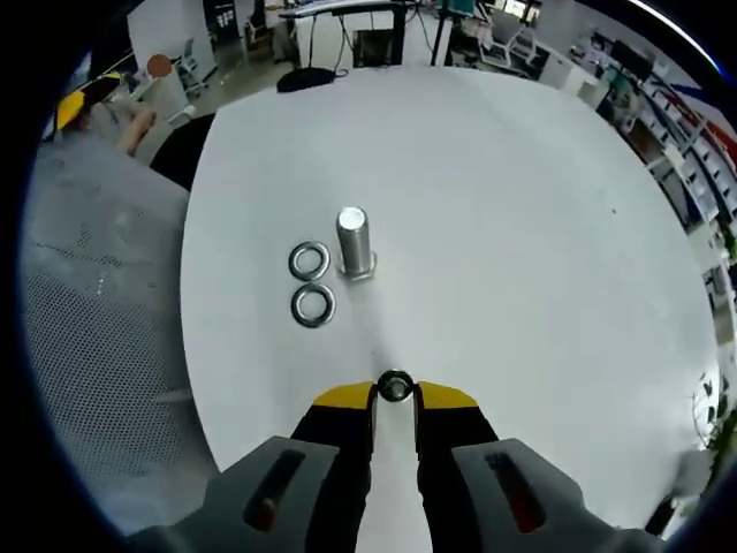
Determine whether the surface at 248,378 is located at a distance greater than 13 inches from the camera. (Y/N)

N

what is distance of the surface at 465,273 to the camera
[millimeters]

approx. 198 millimeters

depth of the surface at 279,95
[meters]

approx. 0.324 meters

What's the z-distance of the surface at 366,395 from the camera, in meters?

approx. 0.098 meters

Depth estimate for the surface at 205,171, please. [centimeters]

approx. 24.4 centimeters

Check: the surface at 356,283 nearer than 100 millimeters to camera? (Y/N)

N

